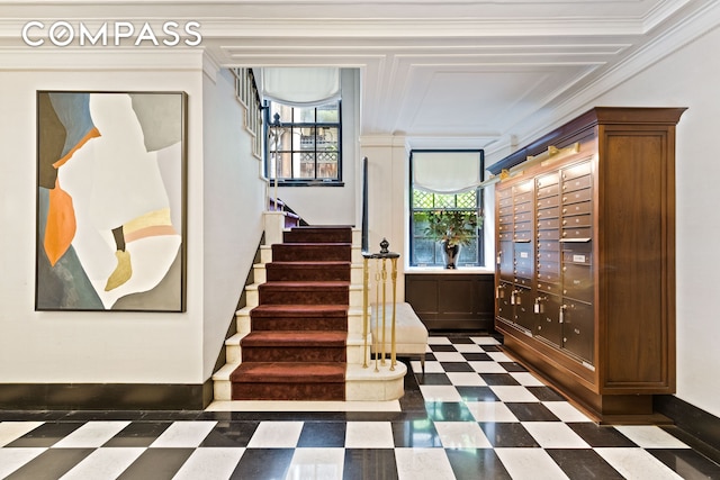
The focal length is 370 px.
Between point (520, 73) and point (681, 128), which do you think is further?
point (520, 73)

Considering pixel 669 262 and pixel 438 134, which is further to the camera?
pixel 438 134

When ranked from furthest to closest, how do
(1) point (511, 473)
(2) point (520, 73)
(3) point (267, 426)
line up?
(2) point (520, 73), (3) point (267, 426), (1) point (511, 473)

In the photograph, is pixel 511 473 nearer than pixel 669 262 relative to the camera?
Yes

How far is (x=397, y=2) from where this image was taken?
221 centimetres

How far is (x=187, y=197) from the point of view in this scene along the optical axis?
265cm

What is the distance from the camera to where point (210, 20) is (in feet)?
7.84

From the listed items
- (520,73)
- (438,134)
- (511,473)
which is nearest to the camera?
(511,473)

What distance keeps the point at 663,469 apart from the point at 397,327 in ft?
6.19

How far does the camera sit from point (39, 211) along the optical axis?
2.61m

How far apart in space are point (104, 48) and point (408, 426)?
3.36 m

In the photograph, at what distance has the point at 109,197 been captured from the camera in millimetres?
2625

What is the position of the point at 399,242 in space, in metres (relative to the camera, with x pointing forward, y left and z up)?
(4.83, -0.53, -0.03)

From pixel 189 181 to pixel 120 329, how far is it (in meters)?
1.18

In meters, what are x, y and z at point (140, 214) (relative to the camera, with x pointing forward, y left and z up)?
(2.63, 1.58, 0.19)

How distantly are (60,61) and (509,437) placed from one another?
3994mm

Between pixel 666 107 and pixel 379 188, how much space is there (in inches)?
119

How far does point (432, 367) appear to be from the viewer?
11.7ft

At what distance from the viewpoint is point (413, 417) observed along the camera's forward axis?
252 cm

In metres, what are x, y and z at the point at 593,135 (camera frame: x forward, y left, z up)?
(2.53, -1.61, 0.72)

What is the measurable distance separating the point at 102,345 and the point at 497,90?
3971 millimetres

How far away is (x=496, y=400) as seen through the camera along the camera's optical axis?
2805 mm

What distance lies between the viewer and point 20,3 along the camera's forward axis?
2.23 metres
